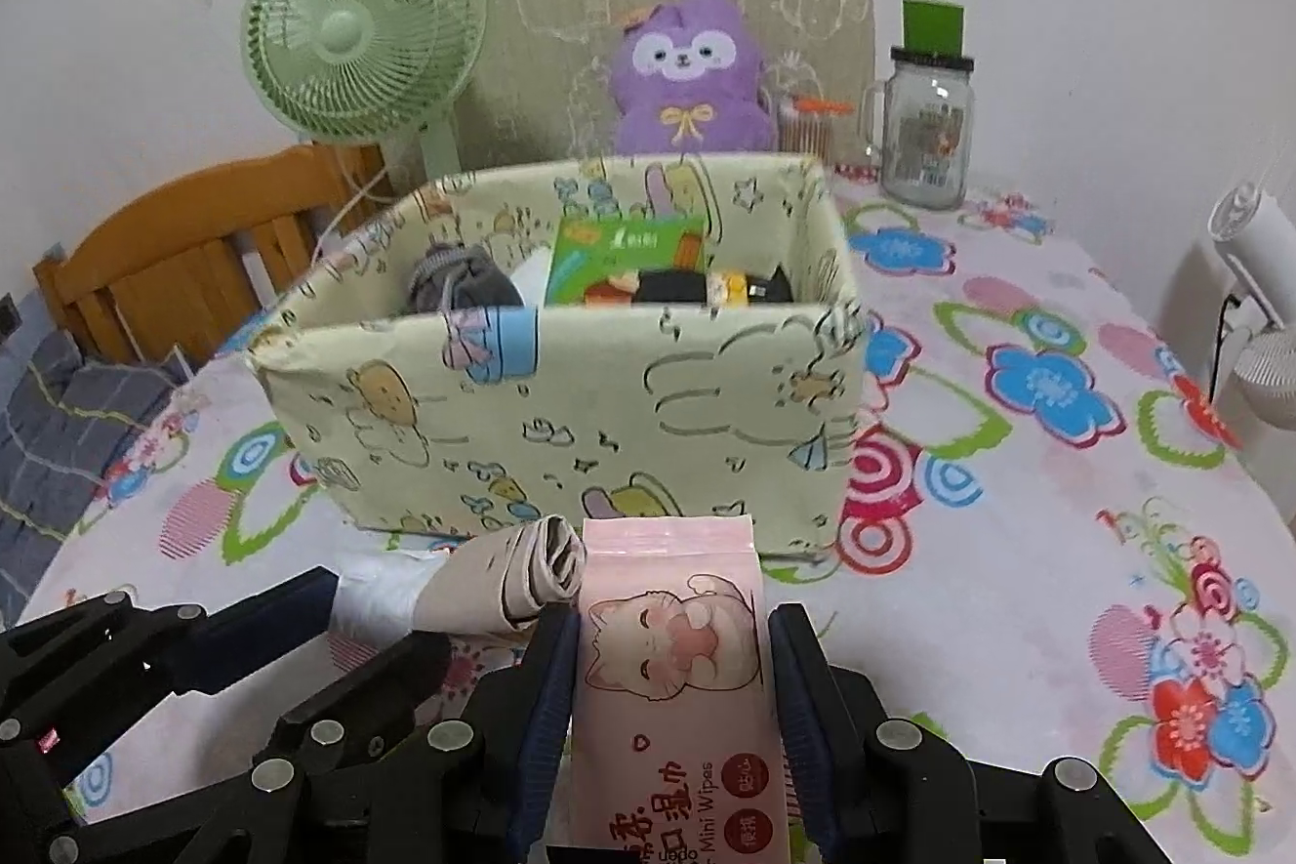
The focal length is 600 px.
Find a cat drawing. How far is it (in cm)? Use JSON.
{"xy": [677, 679], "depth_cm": 11.2}
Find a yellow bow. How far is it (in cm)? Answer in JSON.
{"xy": [687, 118], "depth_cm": 43.9}
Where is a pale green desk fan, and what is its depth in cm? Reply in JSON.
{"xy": [365, 40], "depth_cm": 31.8}
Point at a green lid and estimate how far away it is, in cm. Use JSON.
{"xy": [933, 29], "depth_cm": 35.1}
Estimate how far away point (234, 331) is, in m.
0.755
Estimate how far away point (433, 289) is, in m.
0.235
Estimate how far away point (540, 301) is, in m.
0.250
